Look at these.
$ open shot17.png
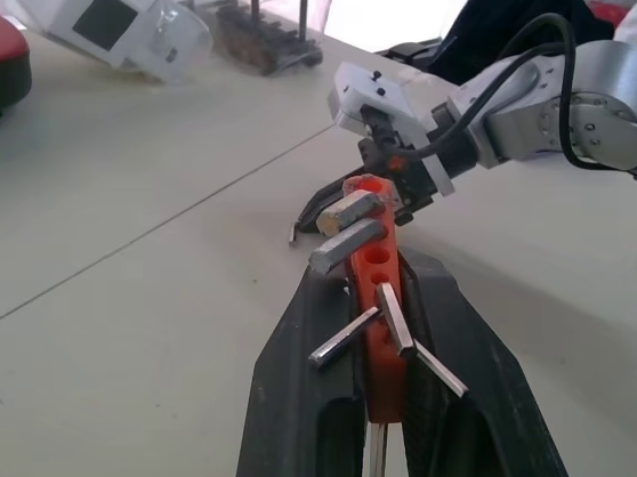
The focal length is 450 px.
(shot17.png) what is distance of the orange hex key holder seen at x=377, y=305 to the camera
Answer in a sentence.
The z-distance from the camera to the orange hex key holder seen at x=377, y=305 is 2.9 in.
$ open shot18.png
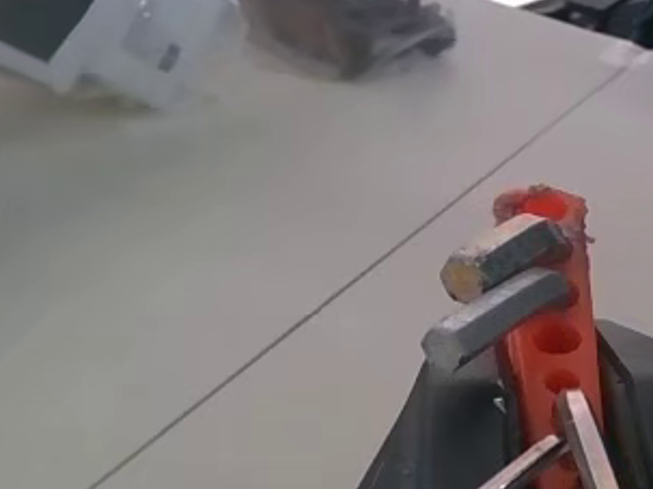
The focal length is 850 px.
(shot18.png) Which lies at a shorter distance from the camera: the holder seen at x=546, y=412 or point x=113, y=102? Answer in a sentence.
Between the holder seen at x=546, y=412 and point x=113, y=102, the one closer to the camera is the holder seen at x=546, y=412.
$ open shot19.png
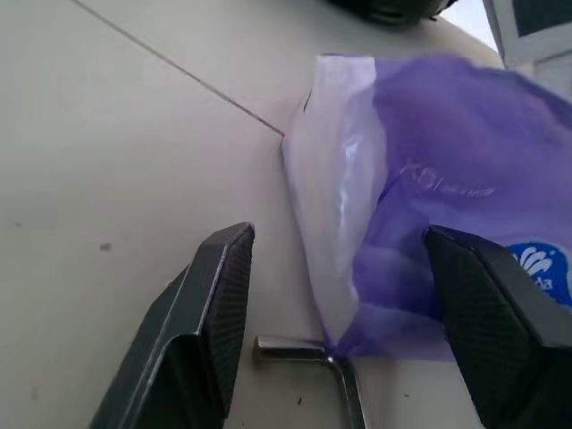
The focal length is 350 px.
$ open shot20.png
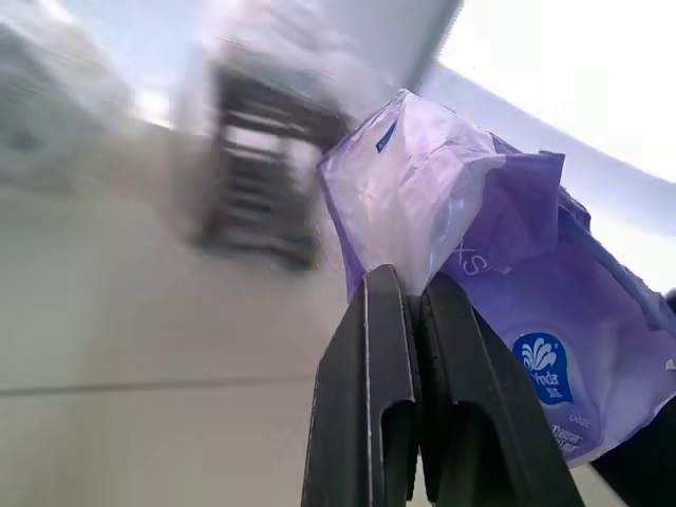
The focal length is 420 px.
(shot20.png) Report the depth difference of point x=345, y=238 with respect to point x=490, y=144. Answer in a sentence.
Measured from the camera, point x=345, y=238 sits behind point x=490, y=144 by 0.9 in.
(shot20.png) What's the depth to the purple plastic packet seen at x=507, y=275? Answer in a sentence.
The depth at the purple plastic packet seen at x=507, y=275 is 4.1 in.
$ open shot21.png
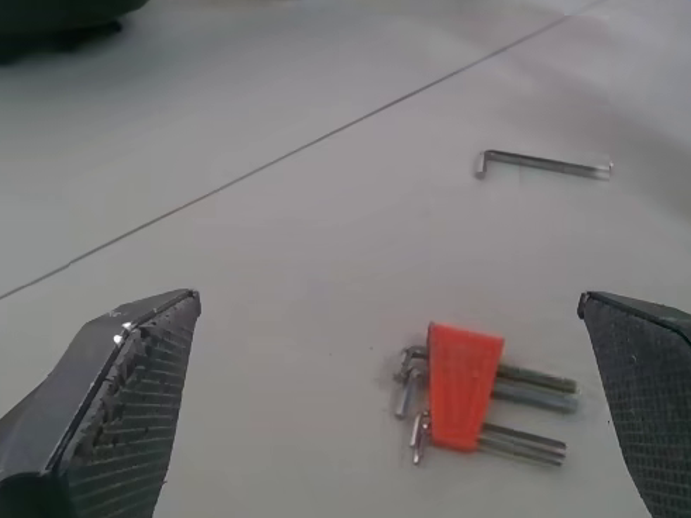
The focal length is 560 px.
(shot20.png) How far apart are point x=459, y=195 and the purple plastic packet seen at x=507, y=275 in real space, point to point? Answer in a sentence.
The segment joining point x=459, y=195 and the purple plastic packet seen at x=507, y=275 has a length of 1.1 in.
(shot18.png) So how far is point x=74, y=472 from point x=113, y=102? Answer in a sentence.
The distance from point x=74, y=472 to point x=113, y=102 is 10.7 in.
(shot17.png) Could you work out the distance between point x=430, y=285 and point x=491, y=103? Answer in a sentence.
The Euclidean distance from point x=430, y=285 to point x=491, y=103 measures 9.7 in.
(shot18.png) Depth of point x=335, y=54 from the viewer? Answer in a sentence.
The distance between the lens and point x=335, y=54 is 21.9 in.
